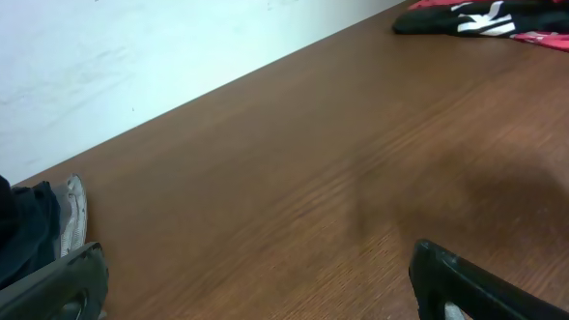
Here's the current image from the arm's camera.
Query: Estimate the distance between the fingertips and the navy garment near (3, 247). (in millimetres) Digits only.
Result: 329
